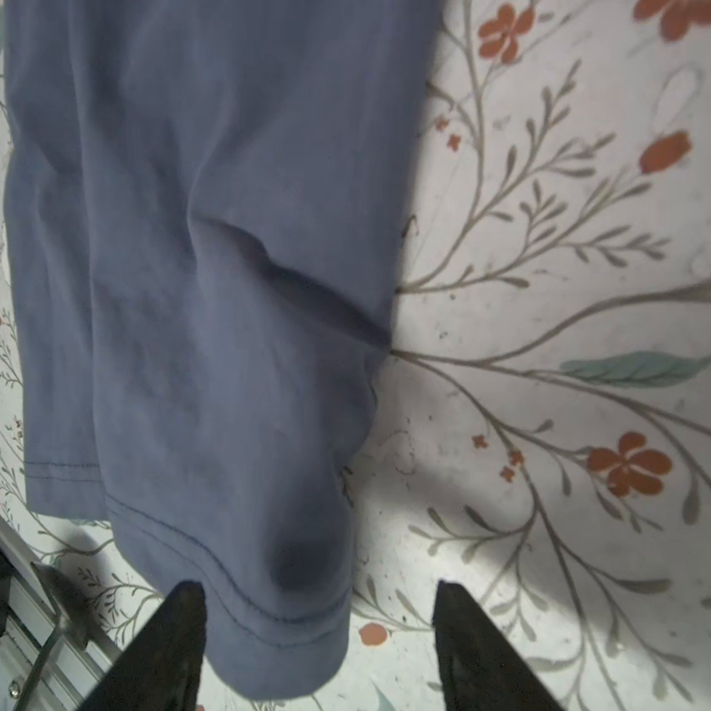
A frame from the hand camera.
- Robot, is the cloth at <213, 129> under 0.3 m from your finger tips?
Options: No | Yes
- Yes
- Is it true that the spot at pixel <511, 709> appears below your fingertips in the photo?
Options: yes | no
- yes
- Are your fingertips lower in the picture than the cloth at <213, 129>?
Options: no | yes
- yes
